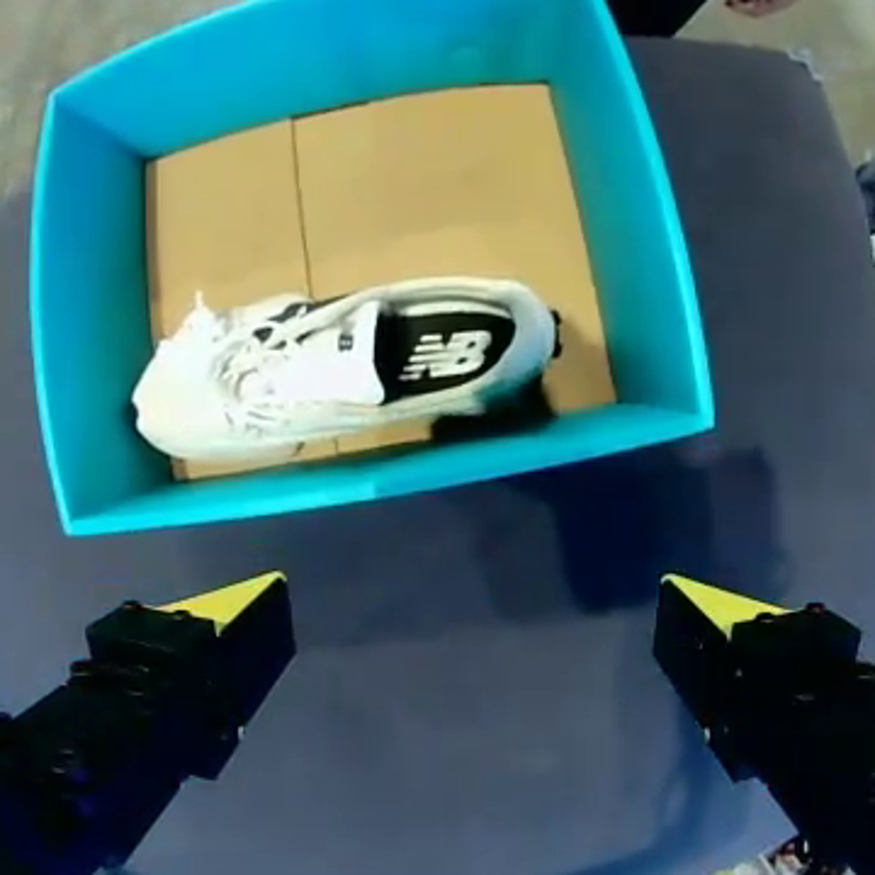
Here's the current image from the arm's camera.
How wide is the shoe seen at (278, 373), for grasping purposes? 2.9 inches.
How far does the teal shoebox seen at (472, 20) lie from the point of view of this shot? 10.9 inches.
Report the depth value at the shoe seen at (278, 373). 10.6 inches.
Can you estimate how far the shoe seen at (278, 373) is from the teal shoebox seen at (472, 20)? 10.4 inches.
